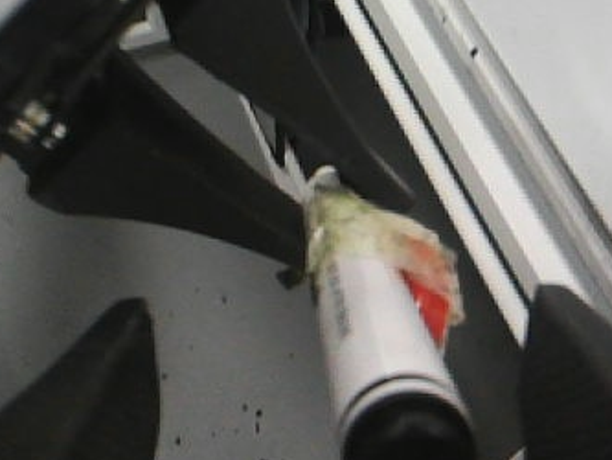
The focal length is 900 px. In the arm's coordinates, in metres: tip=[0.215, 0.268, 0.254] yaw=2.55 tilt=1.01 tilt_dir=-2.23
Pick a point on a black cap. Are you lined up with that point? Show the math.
Black cap: at (410, 444)
Going straight down, the gripper lands at: (352, 358)
Offset right in the image ≈ 0.004 m
Offset up in the image ≈ -0.017 m
Image right, in the arm's axes = (cos(yaw), sin(yaw)) = (cos(2.55), sin(2.55)) = (-0.830, 0.558)
Image up, in the arm's axes = (-sin(yaw), cos(yaw)) = (-0.558, -0.830)
Move = offset right · image right + offset up · image up = 0.004 · (-0.830, 0.558) + (-0.017) · (-0.558, -0.830) = (0.006, 0.016) m
Target = tip + move = (0.215, 0.268) + (0.006, 0.016) = (0.221, 0.284) m
Length of the move = √(0.006² + 0.016²) = 0.017 m
Lined up (within 0.02 m)? 0.017 < 0.02, so yes
